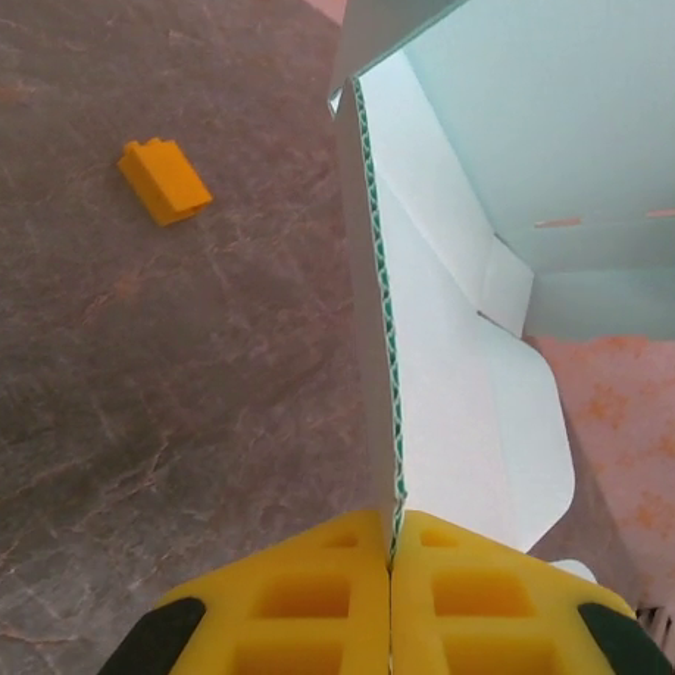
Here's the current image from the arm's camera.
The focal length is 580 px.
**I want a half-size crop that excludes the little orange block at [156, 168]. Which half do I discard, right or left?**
left

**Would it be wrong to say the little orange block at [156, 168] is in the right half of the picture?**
yes

